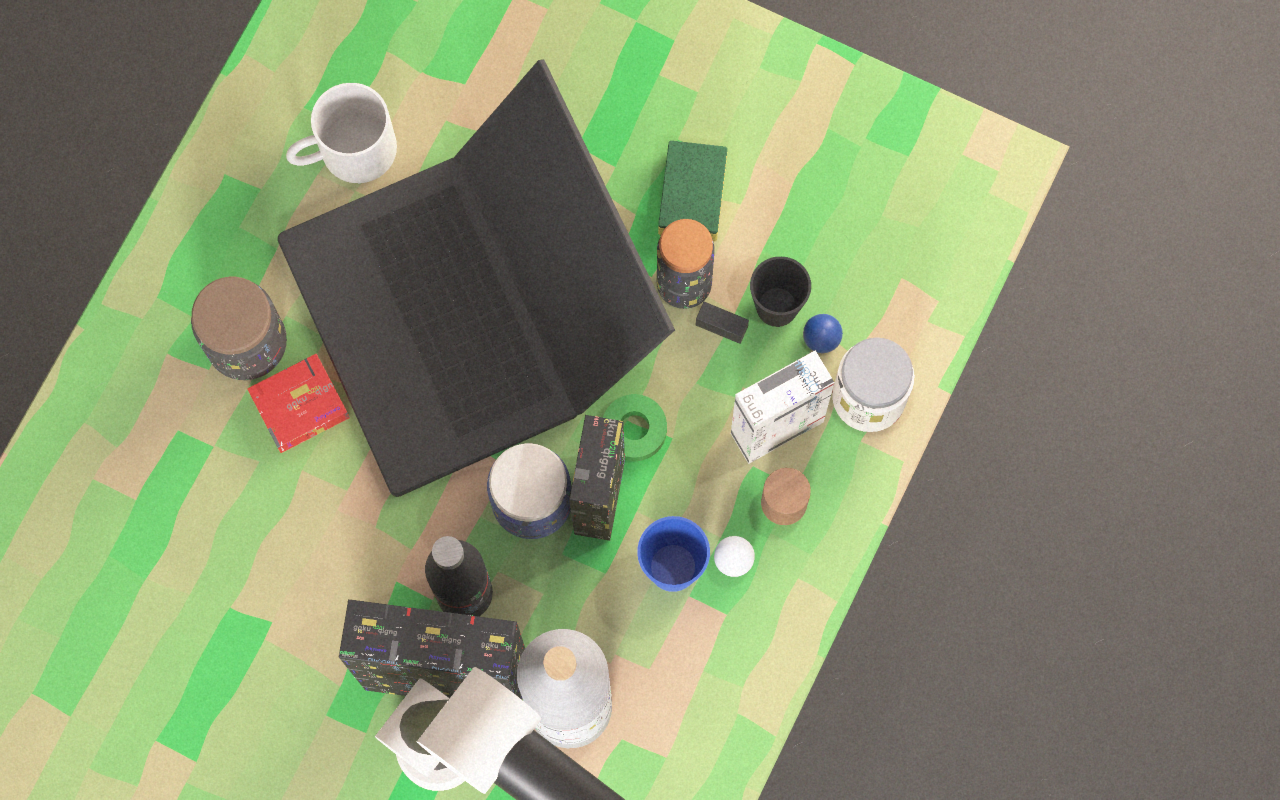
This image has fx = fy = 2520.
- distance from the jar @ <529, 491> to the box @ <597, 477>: 0.11 m.
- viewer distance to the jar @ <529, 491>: 2.60 m.
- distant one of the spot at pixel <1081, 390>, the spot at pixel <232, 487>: The spot at pixel <1081, 390>.
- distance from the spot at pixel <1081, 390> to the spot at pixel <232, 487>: 1.33 m.
